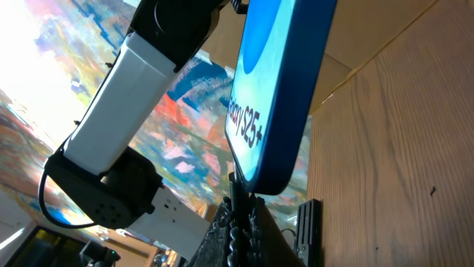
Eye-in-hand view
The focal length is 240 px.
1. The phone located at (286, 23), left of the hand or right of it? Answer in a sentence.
With the gripper as reference, the phone located at (286, 23) sits to the right.
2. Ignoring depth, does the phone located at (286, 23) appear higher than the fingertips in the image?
Yes.
